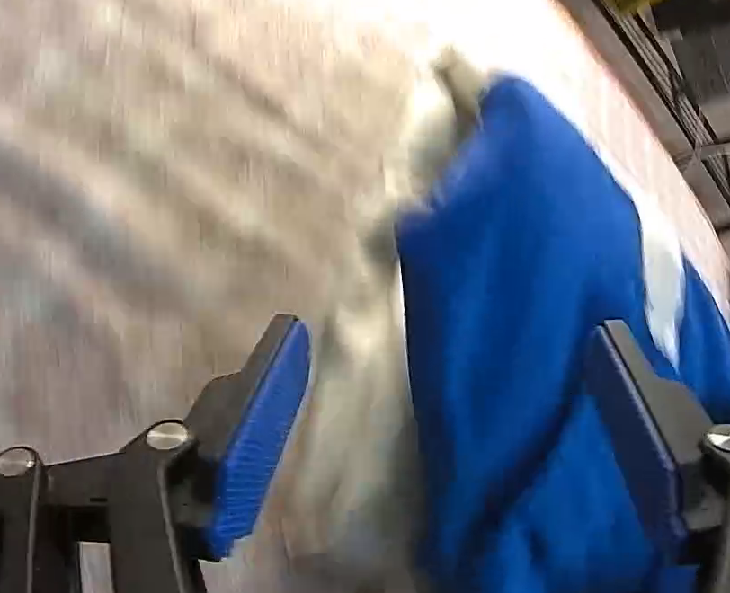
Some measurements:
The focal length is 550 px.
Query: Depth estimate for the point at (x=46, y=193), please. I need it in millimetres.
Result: 165
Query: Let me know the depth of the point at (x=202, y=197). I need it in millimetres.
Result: 205
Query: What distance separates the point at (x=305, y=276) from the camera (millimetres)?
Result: 227
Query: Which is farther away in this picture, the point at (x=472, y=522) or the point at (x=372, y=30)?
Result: point at (x=372, y=30)
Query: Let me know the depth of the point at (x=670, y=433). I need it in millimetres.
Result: 78
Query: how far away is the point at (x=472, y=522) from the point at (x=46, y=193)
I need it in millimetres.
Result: 182
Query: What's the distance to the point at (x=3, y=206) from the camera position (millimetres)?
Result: 155
